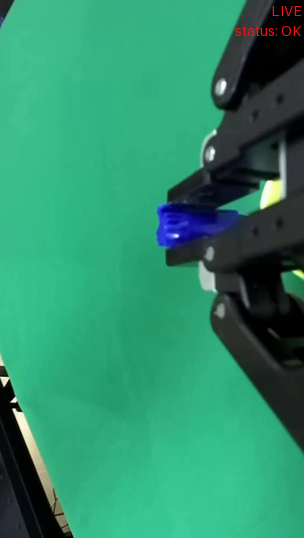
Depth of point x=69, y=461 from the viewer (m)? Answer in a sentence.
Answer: I'd say 0.390 meters.
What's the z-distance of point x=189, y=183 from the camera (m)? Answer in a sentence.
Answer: It's 0.149 meters away.
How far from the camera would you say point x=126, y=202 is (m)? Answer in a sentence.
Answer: I'd say 0.433 meters.
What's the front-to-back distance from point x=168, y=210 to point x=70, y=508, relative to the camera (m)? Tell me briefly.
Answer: Roughly 0.203 meters.
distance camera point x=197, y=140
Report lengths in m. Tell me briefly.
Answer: About 0.391 meters.
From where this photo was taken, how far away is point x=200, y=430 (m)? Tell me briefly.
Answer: 0.311 meters, roughly.
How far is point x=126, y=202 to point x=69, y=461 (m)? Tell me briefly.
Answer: About 0.275 meters apart.
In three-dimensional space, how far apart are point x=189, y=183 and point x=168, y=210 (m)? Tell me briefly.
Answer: approx 0.023 meters
